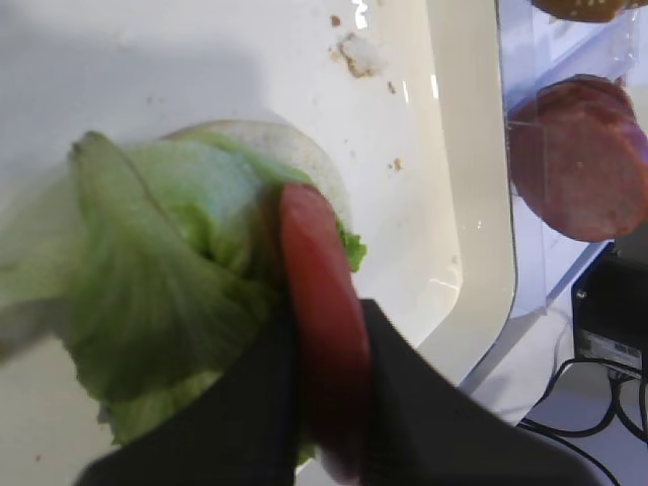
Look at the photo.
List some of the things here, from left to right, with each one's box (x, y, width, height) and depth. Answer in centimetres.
white tray: [0, 0, 514, 486], 19.0 cm
green lettuce leaf: [0, 130, 312, 313], 10.6 cm
round bread slice: [166, 120, 185, 110], 14.3 cm
clear plastic container: [498, 0, 141, 317], 25.3 cm

